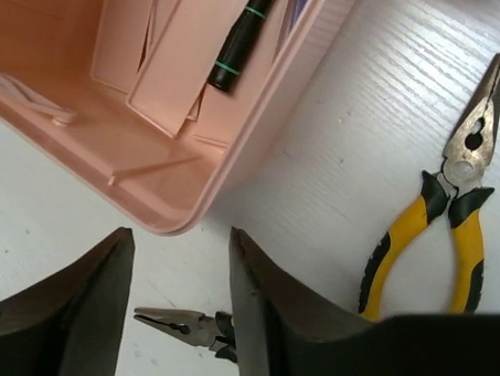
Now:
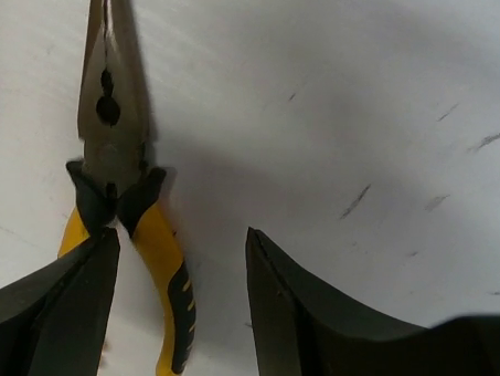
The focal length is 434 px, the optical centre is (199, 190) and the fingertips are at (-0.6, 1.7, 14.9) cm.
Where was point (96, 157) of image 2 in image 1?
[452, 169]
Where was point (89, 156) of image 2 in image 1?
[447, 167]
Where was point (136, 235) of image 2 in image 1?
[461, 226]
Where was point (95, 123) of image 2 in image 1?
[461, 147]
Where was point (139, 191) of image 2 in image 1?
[472, 197]
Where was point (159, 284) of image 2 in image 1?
[466, 266]
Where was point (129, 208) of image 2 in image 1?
[462, 207]
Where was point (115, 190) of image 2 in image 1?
[457, 193]
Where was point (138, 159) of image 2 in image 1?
[481, 176]
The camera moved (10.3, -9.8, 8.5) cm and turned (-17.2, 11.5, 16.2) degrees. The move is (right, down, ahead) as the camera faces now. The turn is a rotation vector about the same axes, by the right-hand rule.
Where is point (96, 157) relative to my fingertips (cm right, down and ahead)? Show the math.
Match in image 1: (452, 169)
Lens distortion: small
Without the rotation = (452, 169) rotated by (17.2, -11.5, -16.2) degrees = (329, -18)
Disparity in x = 329 − 96 = 233 px
Pixels from centre = 329 − 199 = 130 px
Depth = (focal length × move right − pixels from centre × move ahead) / disparity = (434 × 10.3 − 130 × 8.5) / 233 = (4470.2 − 1105) / 233 = 3365.2 / 233 = 14.4 cm
Right of the camera = (x − centre x) × depth / focal length = (96 − 199) × 14.4 / 434 = -3.4 cm
Down from the camera = (y − centre y) × depth / focal length = (157 − 190) × 14.4 / 434 = -1.1 cm
From the fingertips = (right, down, depth) − fingertips = (-3.4, -1.1, 14.4) − (-0.6, 1.7, 14.9) = (-2.8, -2.8, -0.5) cm
Between the fingers? no
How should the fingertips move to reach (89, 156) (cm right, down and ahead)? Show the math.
Match in image 1: (447, 167)
Lens distortion: small
Without the rotation = (447, 167) rotated by (17.2, -11.5, -16.2) degrees = (324, -19)
Disparity in x = 324 − 89 = 235 px
Pixels from centre = 324 − 199 = 125 px
Depth = (focal length × move right − pixels from centre × move ahead) / disparity = (434 × 10.3 − 125 × 8.5) / 235 = (4470.2 − 1062.5) / 235 = 3407.7 / 235 = 14.5 cm
Right of the camera = (x − centre x) × depth / focal length = (89 − 199) × 14.5 / 434 = -3.7 cm
Down from the camera = (y − centre y) × depth / focal length = (156 − 190) × 14.5 / 434 = -1.1 cm
From the fingertips = (right, down, depth) − fingertips = (-3.7, -1.1, 14.5) − (-0.6, 1.7, 14.9) = (-3.1, -2.8, -0.4) cm
Between the fingers? no
